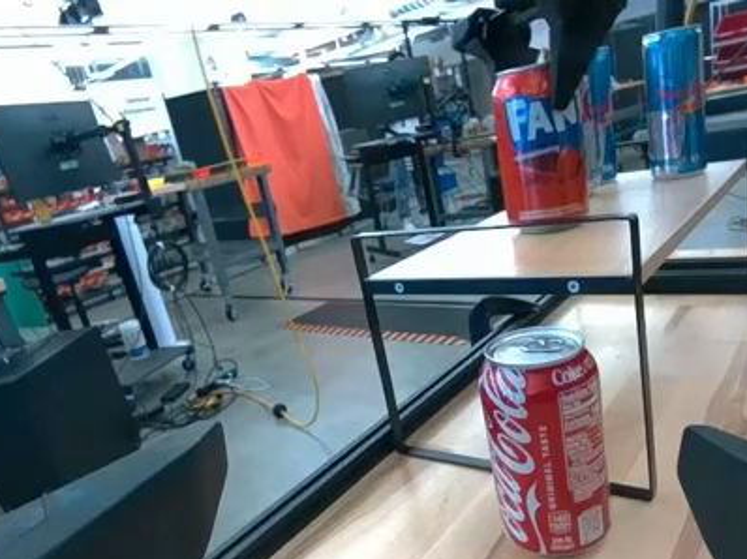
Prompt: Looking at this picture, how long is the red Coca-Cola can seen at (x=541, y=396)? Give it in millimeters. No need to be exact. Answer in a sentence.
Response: Taking its longest dimension, the red Coca-Cola can seen at (x=541, y=396) measures about 126 mm.

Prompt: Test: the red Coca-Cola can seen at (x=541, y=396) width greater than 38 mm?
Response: yes

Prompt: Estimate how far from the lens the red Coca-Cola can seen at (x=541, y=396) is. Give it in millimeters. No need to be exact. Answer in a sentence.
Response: The estimated depth of the red Coca-Cola can seen at (x=541, y=396) from the camera is 309 mm.

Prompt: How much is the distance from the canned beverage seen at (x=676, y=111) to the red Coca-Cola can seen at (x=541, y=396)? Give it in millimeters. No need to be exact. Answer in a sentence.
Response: The distance of the canned beverage seen at (x=676, y=111) from the red Coca-Cola can seen at (x=541, y=396) is about 410 mm.

